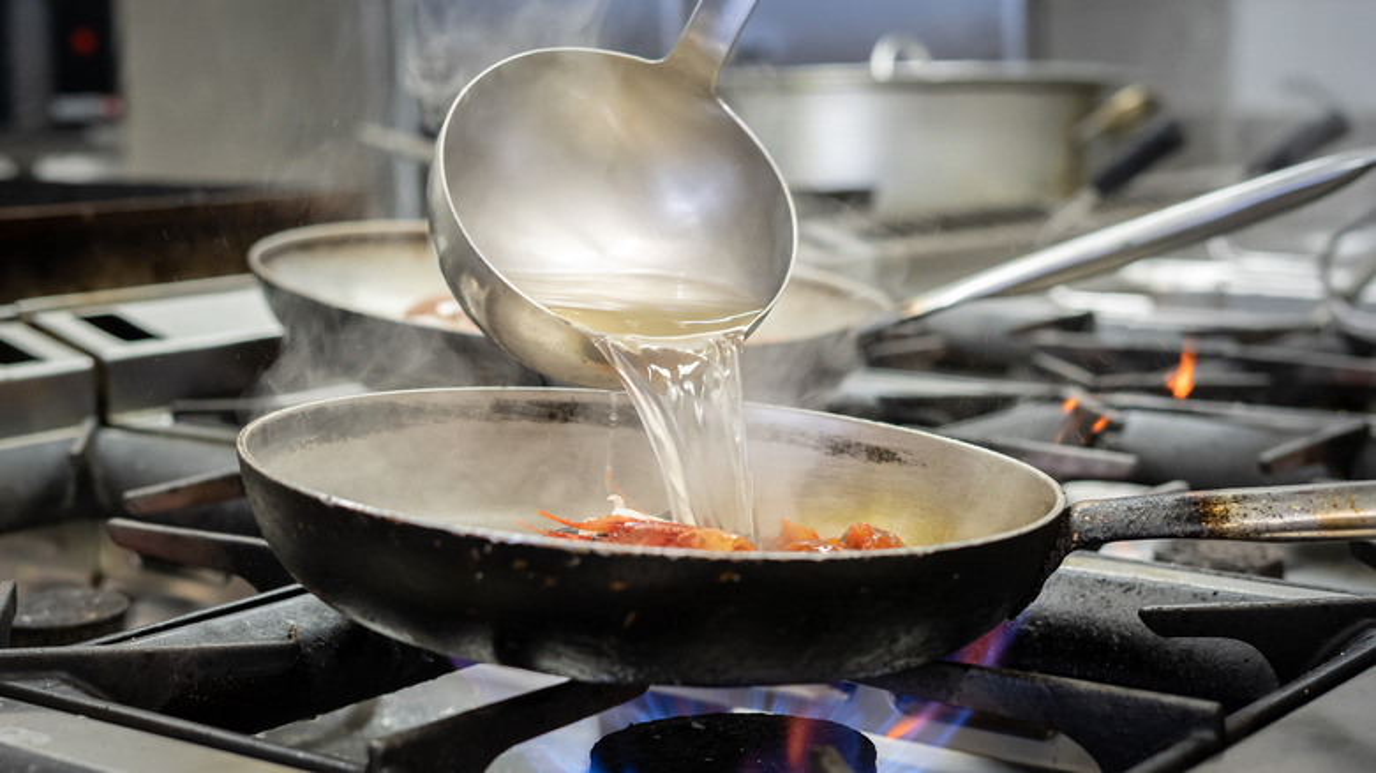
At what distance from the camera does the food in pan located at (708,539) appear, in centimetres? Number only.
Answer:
69.4
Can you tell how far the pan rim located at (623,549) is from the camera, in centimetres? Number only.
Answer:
60.0
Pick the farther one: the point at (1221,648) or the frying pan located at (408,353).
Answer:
frying pan located at (408,353)
